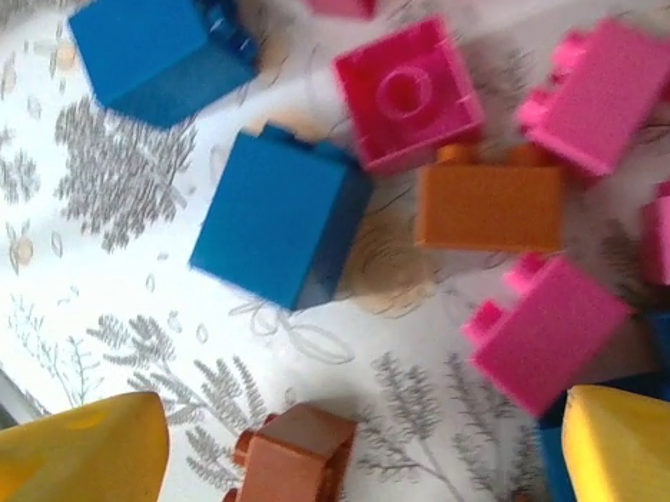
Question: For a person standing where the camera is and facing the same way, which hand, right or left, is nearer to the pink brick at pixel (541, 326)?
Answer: right

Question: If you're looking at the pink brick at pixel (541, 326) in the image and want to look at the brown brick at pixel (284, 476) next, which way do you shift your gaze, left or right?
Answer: left

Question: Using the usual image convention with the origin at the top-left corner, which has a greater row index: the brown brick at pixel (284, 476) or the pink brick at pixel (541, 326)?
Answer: the brown brick

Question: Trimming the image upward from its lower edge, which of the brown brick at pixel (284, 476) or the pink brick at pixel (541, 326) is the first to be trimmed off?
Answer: the brown brick

